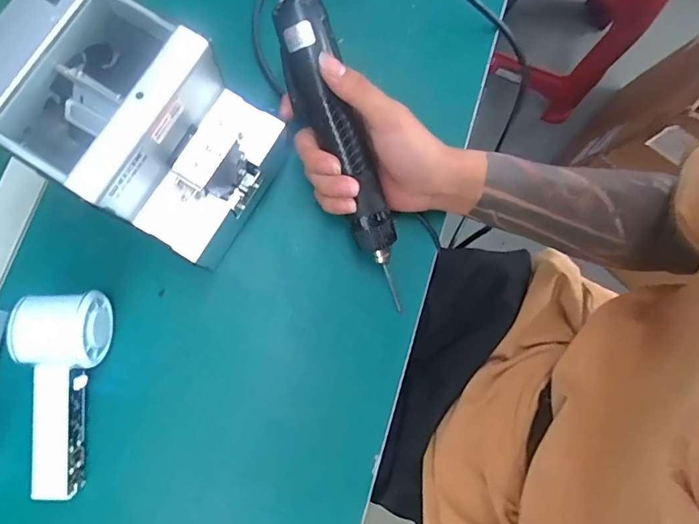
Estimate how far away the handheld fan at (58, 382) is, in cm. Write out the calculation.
Edges: (59, 295), (59, 501)
Real size ≈ 16.4 cm
Size in the image = 501 - 295 = 206 px
Focal length ≈ 470 px
Distance from the camera = focal length · real size / size in the image = 470 · 16.4 / 206 = 37.4 cm
